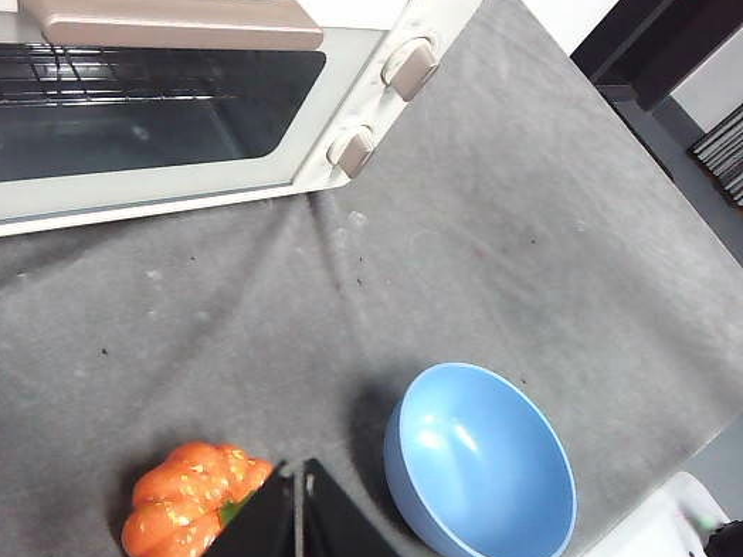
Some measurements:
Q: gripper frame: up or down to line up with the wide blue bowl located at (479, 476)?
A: down
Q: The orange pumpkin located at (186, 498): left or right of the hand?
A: left
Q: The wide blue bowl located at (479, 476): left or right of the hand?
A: right
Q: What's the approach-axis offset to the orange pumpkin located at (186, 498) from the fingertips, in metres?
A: 0.168 m
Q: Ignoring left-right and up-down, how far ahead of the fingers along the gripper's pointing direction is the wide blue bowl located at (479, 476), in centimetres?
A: 29.3 cm
